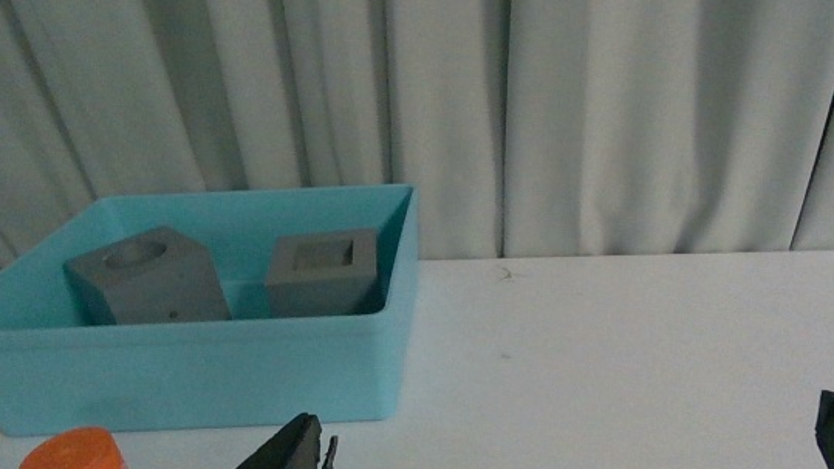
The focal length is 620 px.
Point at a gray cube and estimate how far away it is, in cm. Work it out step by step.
Location: (152, 276)
Edges: (87, 308), (213, 266)
Size in the image = √((213 - 87)² + (308 - 266)²) = 133 px
Actual size ≈ 10.8 cm
Depth = focal length × actual size / size in the image = 620 × 10.8 / 133 = 50.3 cm
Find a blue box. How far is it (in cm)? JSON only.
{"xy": [211, 369], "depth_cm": 43.3}
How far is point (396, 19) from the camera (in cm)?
53.8
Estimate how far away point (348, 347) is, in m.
0.425
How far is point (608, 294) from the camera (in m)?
0.621
